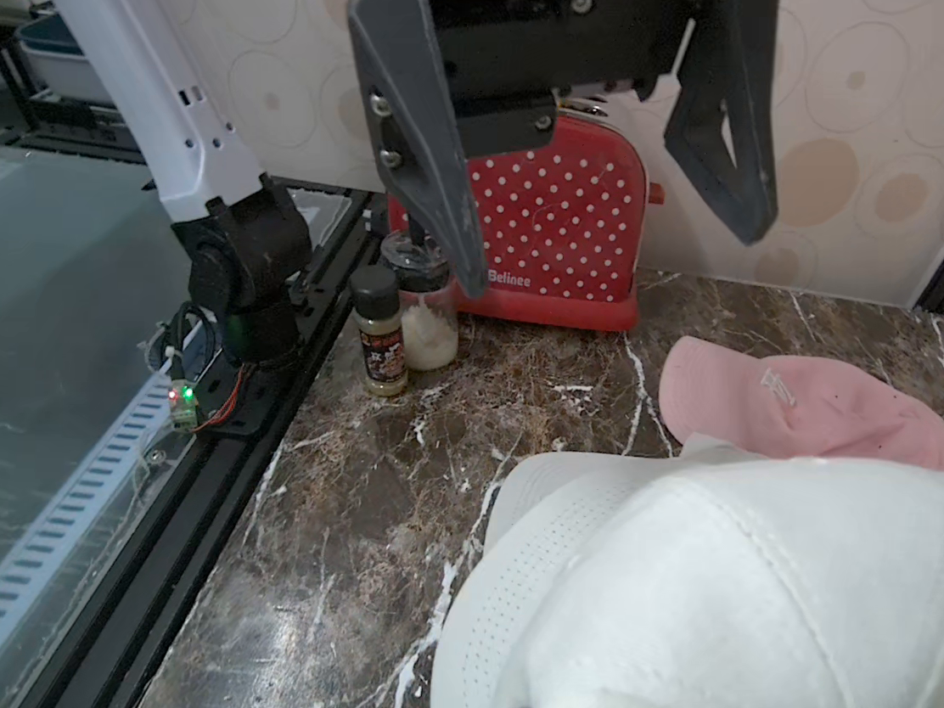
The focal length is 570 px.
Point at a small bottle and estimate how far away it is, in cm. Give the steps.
Location: (373, 284)
Edges: (371, 266), (391, 397)
Size in the image = √((391 − 371)² + (397 − 266)²) = 133 px
Physical size ≈ 11.2 cm
Distance from the camera = focal length × physical size / size in the image = 570 × 11.2 / 133 = 48.0 cm
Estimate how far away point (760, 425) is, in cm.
48.0
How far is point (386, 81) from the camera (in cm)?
16.2
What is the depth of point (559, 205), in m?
0.53
